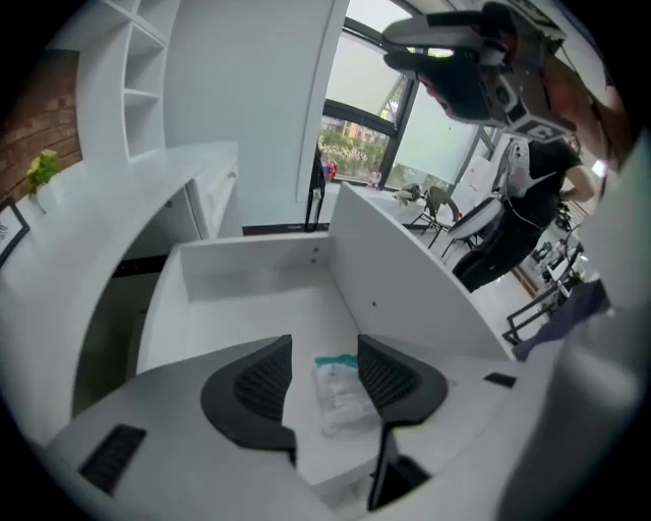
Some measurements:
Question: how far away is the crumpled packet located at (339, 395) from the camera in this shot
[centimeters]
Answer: 16.6 centimeters

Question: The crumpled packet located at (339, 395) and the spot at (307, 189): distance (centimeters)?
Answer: 125.4 centimeters

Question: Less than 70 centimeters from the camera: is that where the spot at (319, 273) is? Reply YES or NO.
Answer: YES

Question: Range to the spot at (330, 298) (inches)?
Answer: 11.3 inches

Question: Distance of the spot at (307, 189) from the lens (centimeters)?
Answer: 116.1 centimeters

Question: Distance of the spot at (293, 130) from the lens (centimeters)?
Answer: 82.1 centimeters

